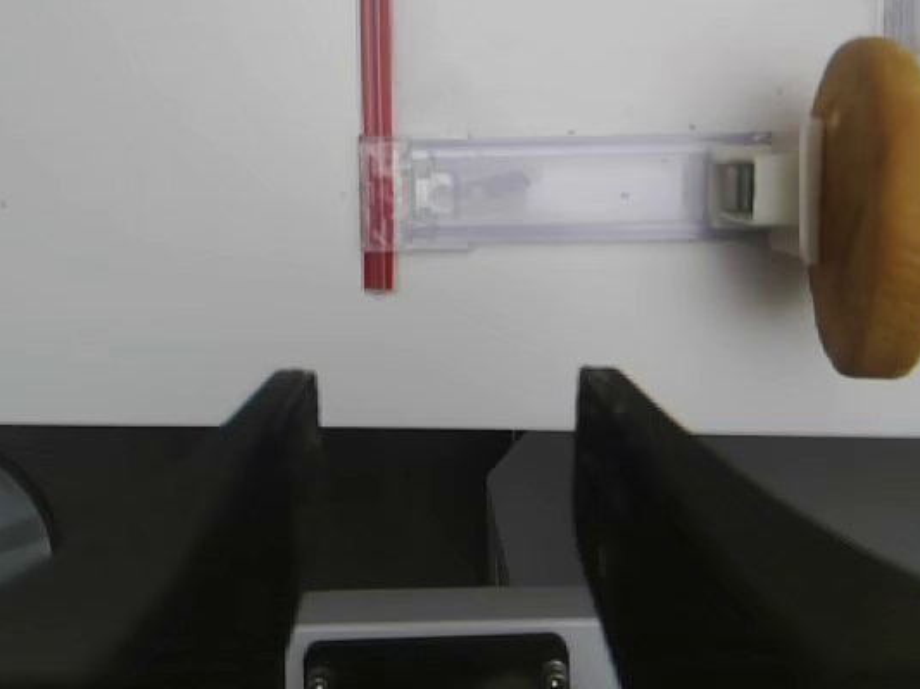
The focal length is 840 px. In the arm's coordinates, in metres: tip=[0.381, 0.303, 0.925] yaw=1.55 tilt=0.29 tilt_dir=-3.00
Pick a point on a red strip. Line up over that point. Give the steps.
Red strip: pixel (377, 25)
Spot straight below the gripper: (465, 277)
Offset right in the picture ~ -0.029 m
Offset up in the picture ~ 0.084 m
Picture right, in the arm's axes = (cos(yaw), sin(yaw)) = (cos(1.55), sin(1.55)) = (0.021, 1.000)
Picture up, in the arm's axes = (-sin(yaw), cos(yaw)) = (-1.000, 0.021)
Move = offset right * picture right + offset up * picture up = -0.029 * (0.021, 1.000) + 0.084 * (-1.000, 0.021) = (-0.085, -0.027) m
Target = tip + move = (0.381, 0.303) + (-0.085, -0.027) = (0.296, 0.276) m
Distance to move = sqrt((-0.085)**2 + (-0.027)**2) = 0.089 m
Lined up already (within 0.02 m)? 0.089 >= 0.02, so no
